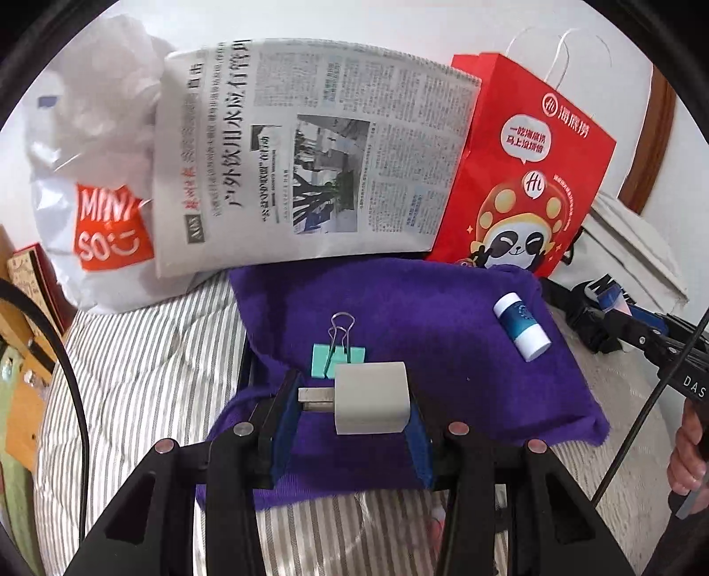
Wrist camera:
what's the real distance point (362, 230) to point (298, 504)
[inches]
9.1 in
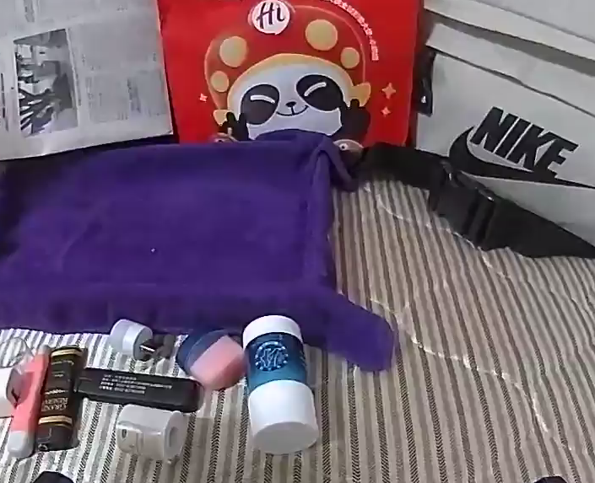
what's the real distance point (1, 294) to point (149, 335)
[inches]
5.0 in
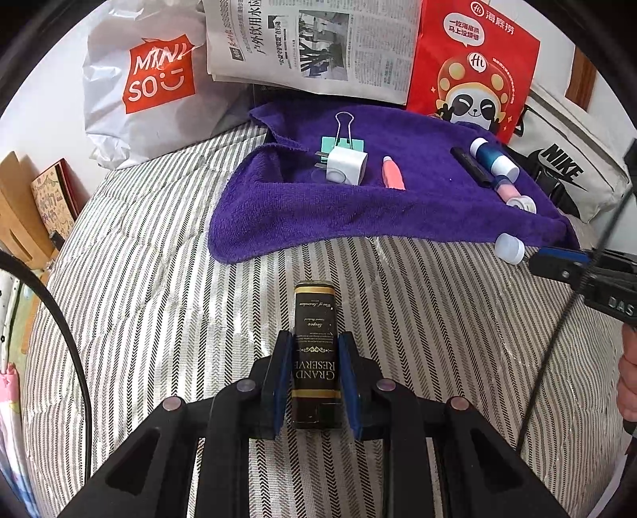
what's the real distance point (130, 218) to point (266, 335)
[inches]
7.1 in
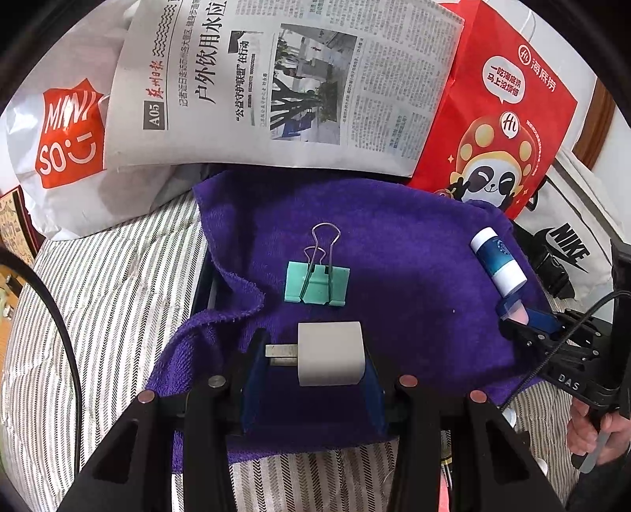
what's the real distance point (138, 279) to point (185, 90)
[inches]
5.6 in
